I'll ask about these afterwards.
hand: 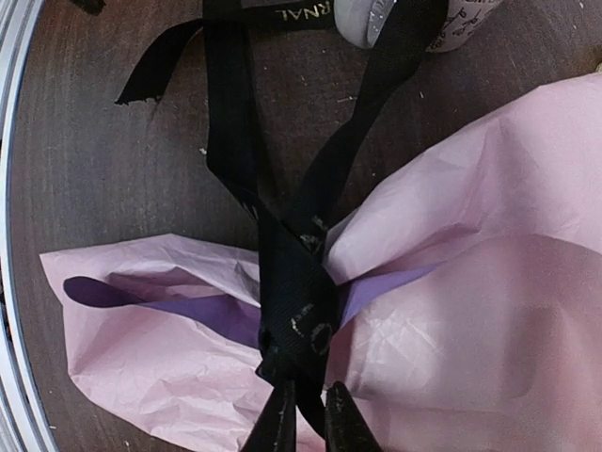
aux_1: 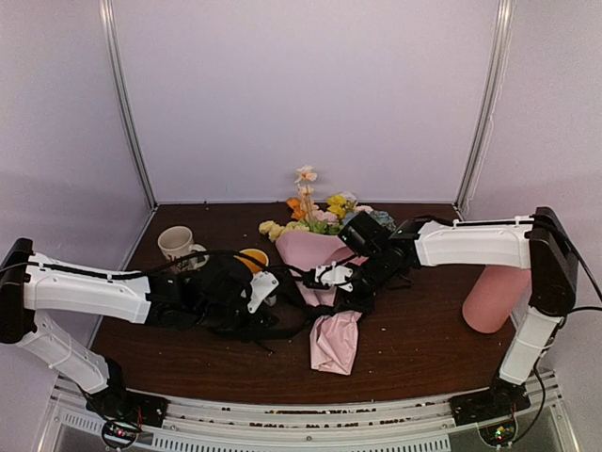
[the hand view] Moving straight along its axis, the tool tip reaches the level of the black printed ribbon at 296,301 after 1 centimeter.
